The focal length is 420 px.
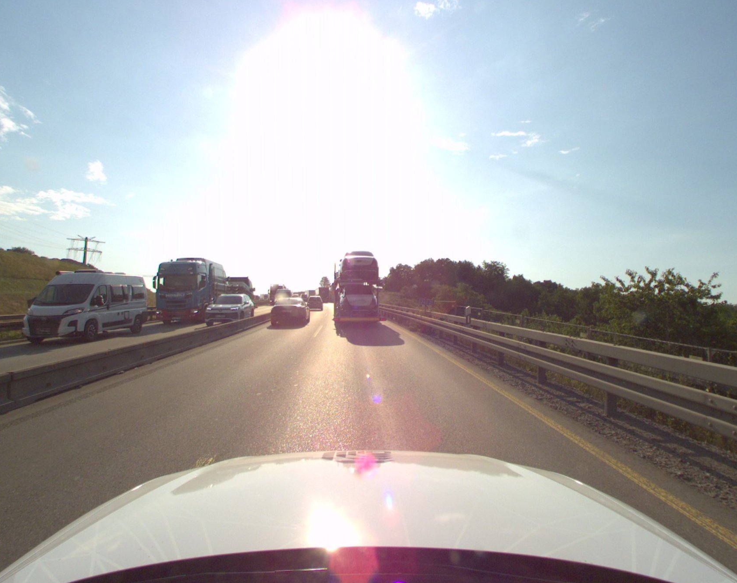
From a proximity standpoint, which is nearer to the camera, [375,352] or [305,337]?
[375,352]

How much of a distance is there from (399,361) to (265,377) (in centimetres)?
328

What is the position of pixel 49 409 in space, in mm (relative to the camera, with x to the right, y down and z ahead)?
(-4443, 1613, 5664)

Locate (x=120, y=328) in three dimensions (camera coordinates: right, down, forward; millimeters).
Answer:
(-10132, 1491, 16682)

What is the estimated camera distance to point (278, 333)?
17430 millimetres

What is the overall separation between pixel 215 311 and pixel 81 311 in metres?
7.82

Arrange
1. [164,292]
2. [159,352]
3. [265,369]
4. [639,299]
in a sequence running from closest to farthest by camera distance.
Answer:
[265,369] → [159,352] → [639,299] → [164,292]

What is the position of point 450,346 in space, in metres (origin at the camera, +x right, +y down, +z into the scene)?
(2.39, 1.62, 12.68)

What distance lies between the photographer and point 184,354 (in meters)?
11.1

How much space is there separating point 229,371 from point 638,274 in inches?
737

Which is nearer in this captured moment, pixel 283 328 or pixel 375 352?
pixel 375 352

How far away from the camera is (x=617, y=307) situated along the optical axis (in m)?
19.4

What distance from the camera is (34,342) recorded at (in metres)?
14.0

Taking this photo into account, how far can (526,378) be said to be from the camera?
7.85 metres

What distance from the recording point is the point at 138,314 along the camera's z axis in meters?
17.7

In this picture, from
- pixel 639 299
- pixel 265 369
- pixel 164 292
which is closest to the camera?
pixel 265 369

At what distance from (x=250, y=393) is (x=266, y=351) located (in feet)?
16.4

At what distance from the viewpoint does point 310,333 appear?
57.2 ft

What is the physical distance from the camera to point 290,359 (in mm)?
10139

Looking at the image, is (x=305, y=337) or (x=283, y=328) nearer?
(x=305, y=337)

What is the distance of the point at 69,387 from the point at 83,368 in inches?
24.9

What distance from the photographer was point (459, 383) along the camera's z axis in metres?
7.25

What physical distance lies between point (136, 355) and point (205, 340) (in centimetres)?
434
